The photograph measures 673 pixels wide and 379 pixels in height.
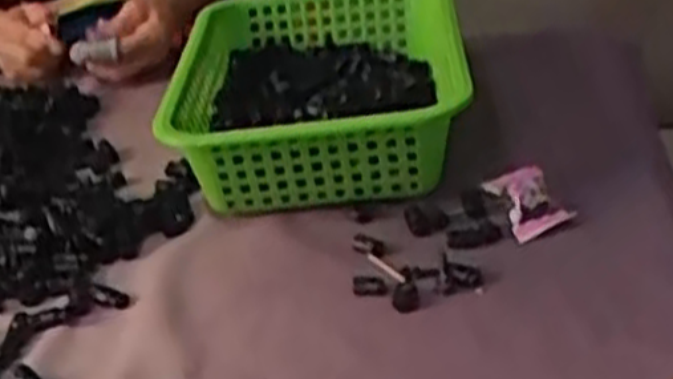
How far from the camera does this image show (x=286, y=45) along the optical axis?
0.973 meters

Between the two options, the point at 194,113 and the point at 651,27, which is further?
the point at 651,27

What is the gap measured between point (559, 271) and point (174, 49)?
56.4cm

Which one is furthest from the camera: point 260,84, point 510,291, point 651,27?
point 651,27

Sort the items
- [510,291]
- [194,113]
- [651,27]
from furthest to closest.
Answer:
[651,27] → [194,113] → [510,291]

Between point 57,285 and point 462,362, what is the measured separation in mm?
280

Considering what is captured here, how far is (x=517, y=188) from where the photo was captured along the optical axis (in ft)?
2.325

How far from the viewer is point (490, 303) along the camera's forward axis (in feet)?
2.082

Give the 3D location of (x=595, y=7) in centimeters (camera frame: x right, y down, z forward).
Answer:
(41.5, -29.0, 168.4)

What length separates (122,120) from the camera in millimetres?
923

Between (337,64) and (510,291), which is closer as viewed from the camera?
(510,291)

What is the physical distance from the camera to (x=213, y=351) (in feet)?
2.025

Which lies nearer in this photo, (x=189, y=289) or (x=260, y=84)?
(x=189, y=289)

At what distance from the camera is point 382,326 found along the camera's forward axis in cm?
62.3

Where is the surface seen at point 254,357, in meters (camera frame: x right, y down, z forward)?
(-0.049, 0.099, 0.607)

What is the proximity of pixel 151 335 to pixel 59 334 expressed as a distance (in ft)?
0.202

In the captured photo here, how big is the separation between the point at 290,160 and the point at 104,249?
0.469ft

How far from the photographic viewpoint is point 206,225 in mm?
762

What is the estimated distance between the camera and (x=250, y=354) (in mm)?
609

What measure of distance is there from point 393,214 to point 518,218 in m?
0.091

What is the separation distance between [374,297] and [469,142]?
14.27 inches

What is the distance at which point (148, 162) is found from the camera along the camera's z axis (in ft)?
2.835

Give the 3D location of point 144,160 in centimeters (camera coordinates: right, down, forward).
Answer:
(-16.0, -2.4, 86.9)
